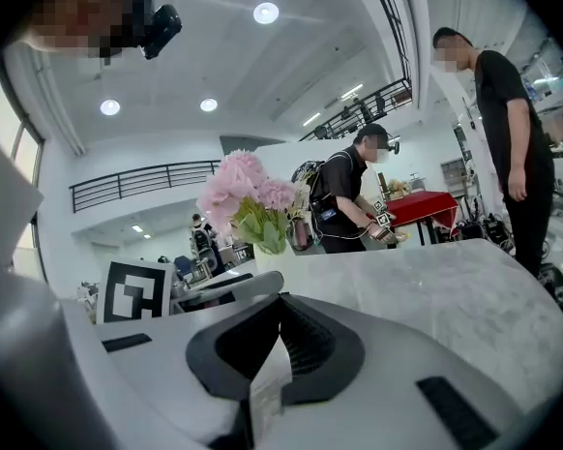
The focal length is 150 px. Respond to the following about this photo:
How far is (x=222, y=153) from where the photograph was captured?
4.898m

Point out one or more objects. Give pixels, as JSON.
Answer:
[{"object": "flowers", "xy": [243, 195]}]

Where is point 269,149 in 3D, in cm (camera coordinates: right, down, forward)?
(-39.5, -246.5, 442.8)

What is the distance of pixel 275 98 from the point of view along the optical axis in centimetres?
499.1

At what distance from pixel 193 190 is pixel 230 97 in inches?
151.09

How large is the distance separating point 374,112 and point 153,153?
7.153 m

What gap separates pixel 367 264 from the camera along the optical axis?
0.447 metres

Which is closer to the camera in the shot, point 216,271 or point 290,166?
point 216,271

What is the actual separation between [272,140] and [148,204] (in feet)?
19.330

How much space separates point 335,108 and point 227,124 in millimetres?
5367

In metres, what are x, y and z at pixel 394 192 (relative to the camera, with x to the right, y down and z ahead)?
(1.219, -0.351, 1.329)

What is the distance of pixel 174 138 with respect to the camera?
12.537ft

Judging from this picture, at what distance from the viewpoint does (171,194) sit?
11.591 ft

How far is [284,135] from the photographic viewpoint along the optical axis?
274.56 inches

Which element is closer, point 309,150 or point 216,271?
point 216,271

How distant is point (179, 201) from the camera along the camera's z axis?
365.9 cm

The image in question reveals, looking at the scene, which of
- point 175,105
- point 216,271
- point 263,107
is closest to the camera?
point 216,271

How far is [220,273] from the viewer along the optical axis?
2568mm
